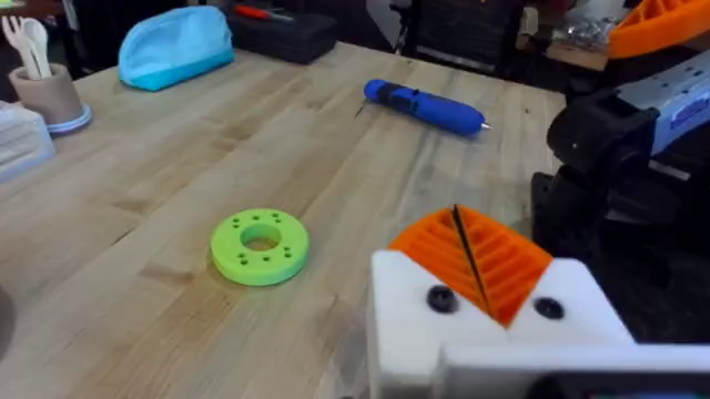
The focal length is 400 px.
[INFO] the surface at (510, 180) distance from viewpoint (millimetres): 550
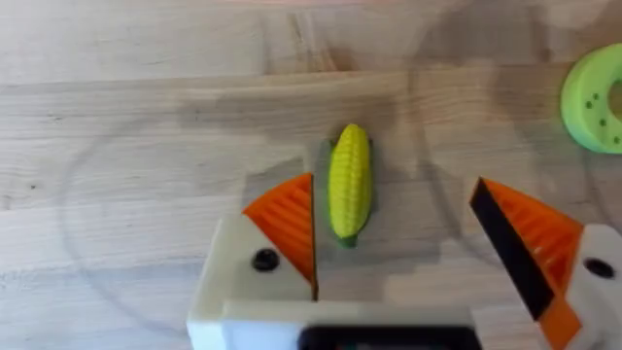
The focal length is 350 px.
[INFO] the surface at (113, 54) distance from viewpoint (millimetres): 260
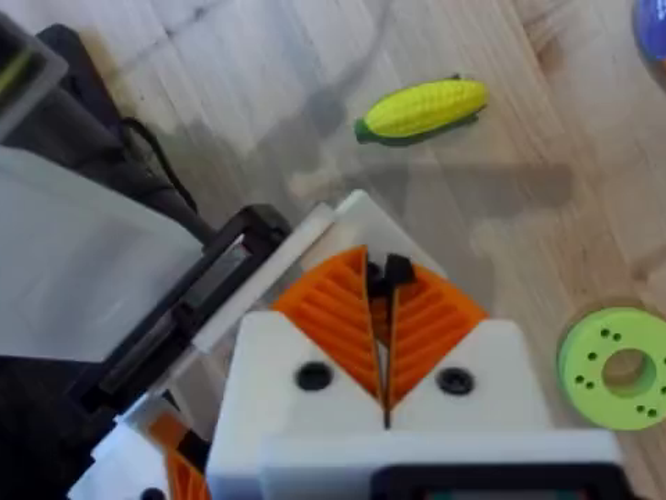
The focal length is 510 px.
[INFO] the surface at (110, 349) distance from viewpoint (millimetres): 189
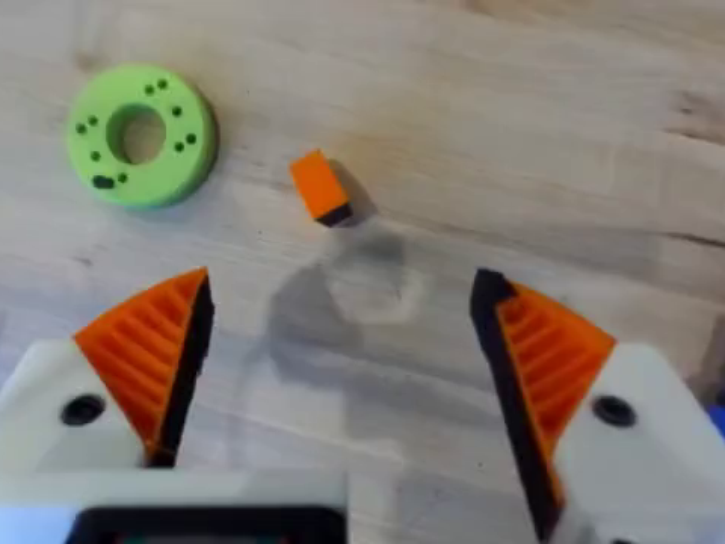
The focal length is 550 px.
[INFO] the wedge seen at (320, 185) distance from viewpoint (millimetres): 270
